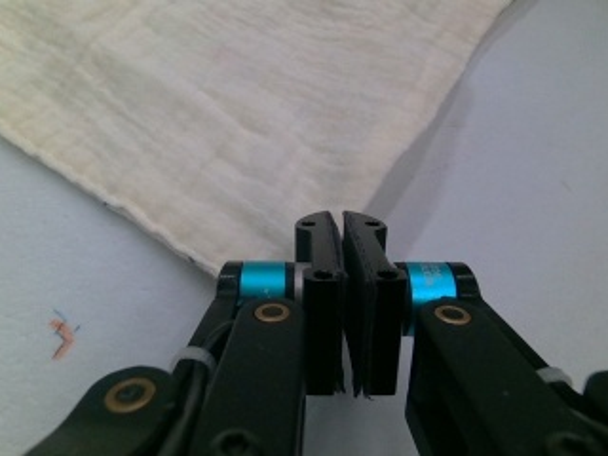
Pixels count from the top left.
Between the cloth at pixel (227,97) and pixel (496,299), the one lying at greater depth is the cloth at pixel (227,97).
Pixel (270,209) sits 137 mm from the camera.
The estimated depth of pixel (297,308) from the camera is 71 mm.
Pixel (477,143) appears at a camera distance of 156 mm.
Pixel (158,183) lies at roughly 139 mm from the camera.
